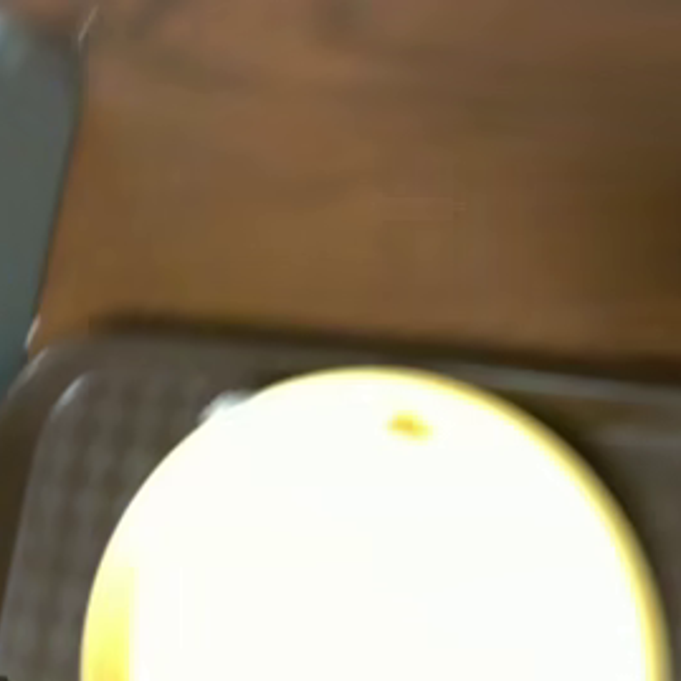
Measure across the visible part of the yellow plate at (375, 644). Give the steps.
True size ≈ 18.7 cm
Edges: (84, 637), (664, 637)
Size in the image = 664 - 84 = 580 px
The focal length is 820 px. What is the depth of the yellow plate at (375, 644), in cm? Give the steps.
Distance = focal length * true size / size in the image = 820 * 18.7 / 580 = 26.4 cm
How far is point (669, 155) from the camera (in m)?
0.27
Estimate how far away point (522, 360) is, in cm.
27.3
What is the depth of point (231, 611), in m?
0.28
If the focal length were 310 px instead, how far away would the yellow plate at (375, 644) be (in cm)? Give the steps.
Distance = focal length * true size / size in the image = 310 * 18.7 / 580 = 10.0 cm
